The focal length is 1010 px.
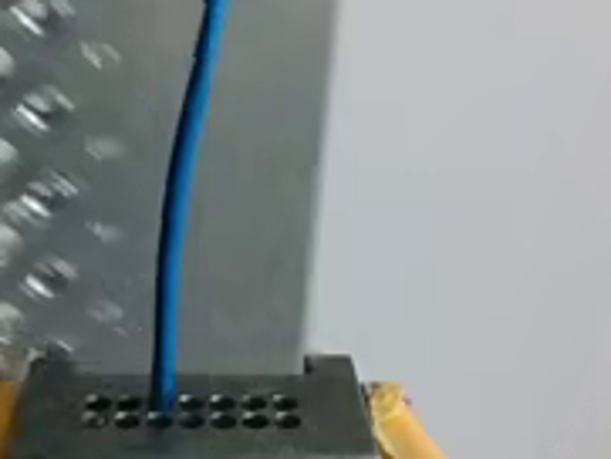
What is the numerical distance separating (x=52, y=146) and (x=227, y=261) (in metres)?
0.049

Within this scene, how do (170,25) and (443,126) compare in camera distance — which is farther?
(443,126)

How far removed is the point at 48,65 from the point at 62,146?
0.057ft

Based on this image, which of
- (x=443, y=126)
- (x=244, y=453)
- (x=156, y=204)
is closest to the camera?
(x=244, y=453)

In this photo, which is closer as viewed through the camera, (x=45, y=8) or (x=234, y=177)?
(x=45, y=8)

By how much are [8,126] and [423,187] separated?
0.144m

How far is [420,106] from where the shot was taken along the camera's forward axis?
0.964ft

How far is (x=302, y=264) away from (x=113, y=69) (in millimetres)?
65

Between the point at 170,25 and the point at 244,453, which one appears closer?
the point at 244,453

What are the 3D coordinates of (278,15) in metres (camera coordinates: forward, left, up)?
(0.211, 0.006, 0.044)

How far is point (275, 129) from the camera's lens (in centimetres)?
22.1

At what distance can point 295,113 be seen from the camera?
221mm

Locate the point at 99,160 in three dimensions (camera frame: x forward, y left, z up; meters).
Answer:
(0.212, 0.043, 0.015)

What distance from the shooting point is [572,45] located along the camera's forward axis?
297 millimetres

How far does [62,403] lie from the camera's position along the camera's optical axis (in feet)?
0.379

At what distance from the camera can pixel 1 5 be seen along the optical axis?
0.633 feet

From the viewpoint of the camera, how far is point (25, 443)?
10.8cm

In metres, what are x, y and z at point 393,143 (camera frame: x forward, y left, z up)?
(0.298, -0.025, 0.025)

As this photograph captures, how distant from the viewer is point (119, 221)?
21.9cm

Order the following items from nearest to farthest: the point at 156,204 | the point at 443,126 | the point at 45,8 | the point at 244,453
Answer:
the point at 244,453, the point at 45,8, the point at 156,204, the point at 443,126

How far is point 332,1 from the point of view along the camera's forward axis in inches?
8.41

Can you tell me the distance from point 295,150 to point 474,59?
0.086 meters
